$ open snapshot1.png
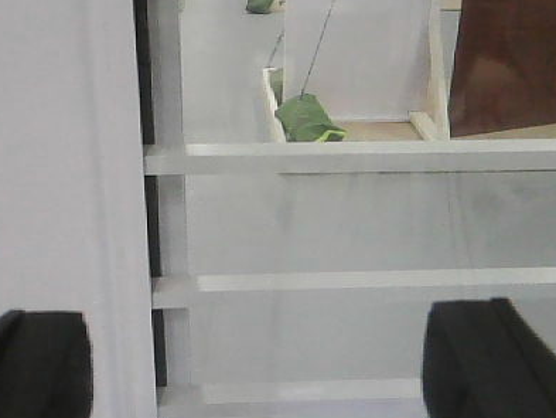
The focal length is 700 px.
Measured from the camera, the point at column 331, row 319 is 13.7 in away.
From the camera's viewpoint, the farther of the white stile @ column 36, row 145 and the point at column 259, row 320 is the point at column 259, row 320.
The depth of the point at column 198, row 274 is 12.7 in.
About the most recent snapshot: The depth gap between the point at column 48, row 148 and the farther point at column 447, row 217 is 1.7 in.
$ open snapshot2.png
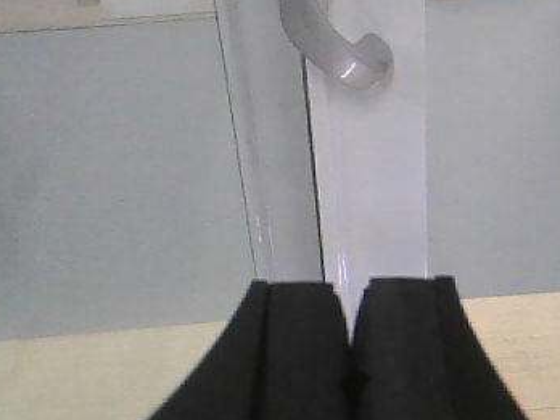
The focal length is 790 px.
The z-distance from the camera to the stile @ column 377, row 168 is 21.3 in.
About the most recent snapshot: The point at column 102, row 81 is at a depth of 21.3 in.
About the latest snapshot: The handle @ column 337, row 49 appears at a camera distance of 17.5 in.
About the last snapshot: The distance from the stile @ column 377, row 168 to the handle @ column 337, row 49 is 4.7 in.
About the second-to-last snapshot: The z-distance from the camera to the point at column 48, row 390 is 3.7 in.
